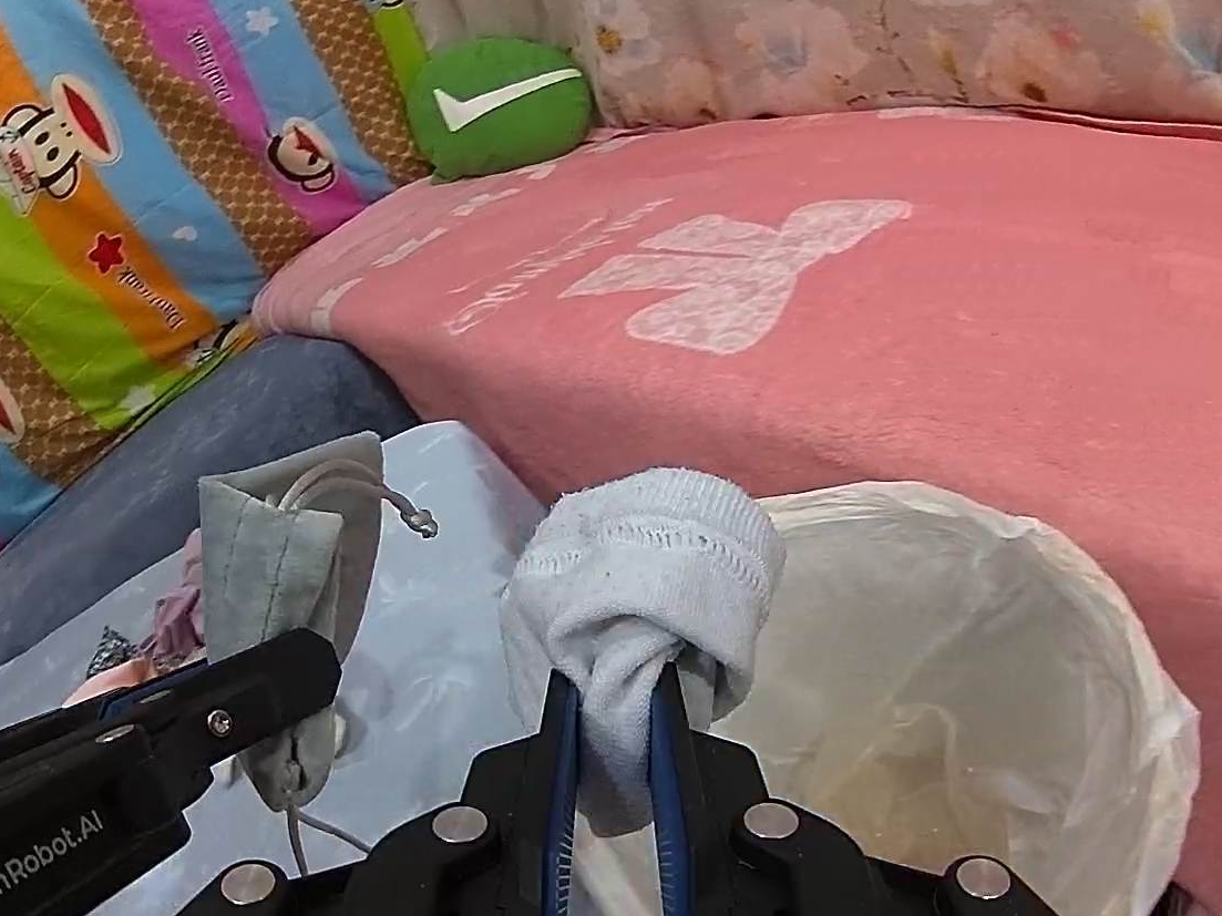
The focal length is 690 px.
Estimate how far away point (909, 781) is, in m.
0.358
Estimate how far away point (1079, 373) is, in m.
0.292
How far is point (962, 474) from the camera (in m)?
0.286
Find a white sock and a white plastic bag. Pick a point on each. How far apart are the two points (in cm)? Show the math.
White sock: pixel (644, 570), depth ~ 11.7 cm
White plastic bag: pixel (976, 670), depth ~ 32.6 cm
Offset in the image plane ~ 20.1 cm
Depth offset = 32.6 - 11.7 = 20.9 cm
Distance = sqrt(offset in the image plane**2 + depth offset**2) = sqrt(20.1**2 + 20.9**2) = 29.0 cm
